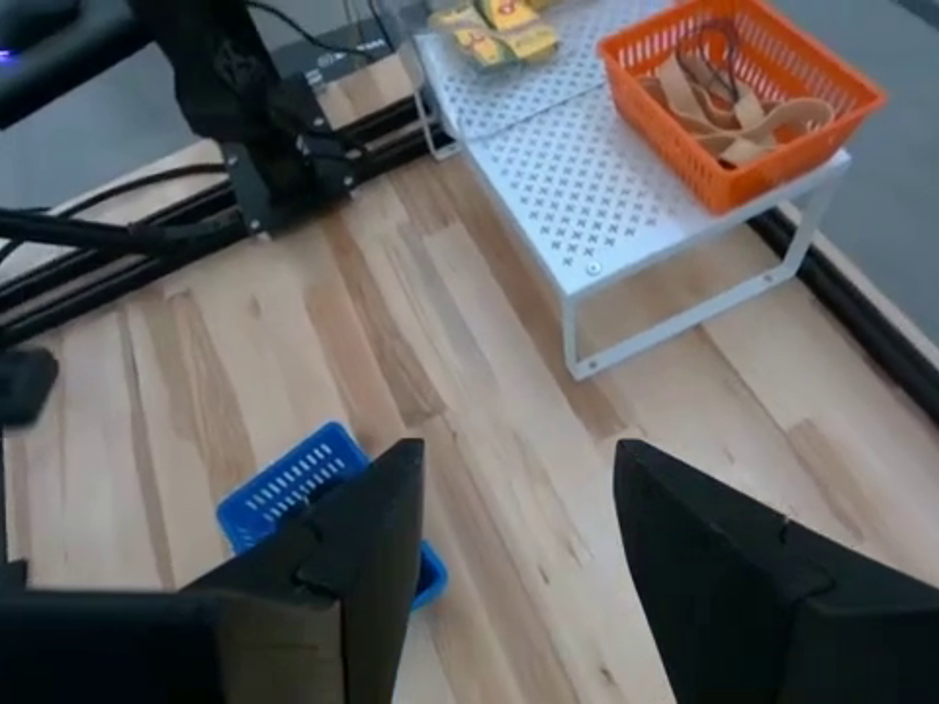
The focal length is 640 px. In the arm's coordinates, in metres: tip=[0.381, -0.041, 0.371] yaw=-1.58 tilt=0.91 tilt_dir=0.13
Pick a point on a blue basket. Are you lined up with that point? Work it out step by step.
Blue basket: pixel (327, 458)
Spot straight below the gripper: (577, 665)
Error right in the image ≈ -0.180 m
Error up in the image ≈ 0.147 m
Image right, in the arm's axes = (cos(yaw), sin(yaw)) = (cos(-1.58), sin(-1.58)) = (-0.009, -1.000)
Image up, in the arm's axes = (-sin(yaw), cos(yaw)) = (1.000, -0.009)
Move = error right × image right + error up × image up = -0.180 × (-0.009, -1.000) + 0.147 × (1.000, -0.009) = (0.149, 0.179) m
New position = tip + move = (0.381, -0.041) + (0.149, 0.179) = (0.530, 0.138) m
Distance to move = √(0.149² + 0.179²) = 0.233 m
Lined up (within 0.02 m)? 0.233 ≥ 0.02, so no
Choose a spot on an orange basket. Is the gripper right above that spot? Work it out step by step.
Orange basket: pixel (787, 67)
Spot straight below the gripper: (577, 665)
Error right in the image ≈ 0.179 m
Error up in the image ≈ 0.351 m
Image right, in the arm's axes = (cos(yaw), sin(yaw)) = (cos(-1.58), sin(-1.58)) = (-0.009, -1.000)
Image up, in the arm's axes = (-sin(yaw), cos(yaw)) = (1.000, -0.009)
Move = error right × image right + error up × image up = 0.179 × (-0.009, -1.000) + 0.351 × (1.000, -0.009) = (0.349, -0.182) m
New position = tip + move = (0.381, -0.041) + (0.349, -0.182) = (0.730, -0.223) m
Distance to move = √(0.349² + (-0.182)²) = 0.394 m
Lined up (within 0.02 m)? 0.394 ≥ 0.02, so no
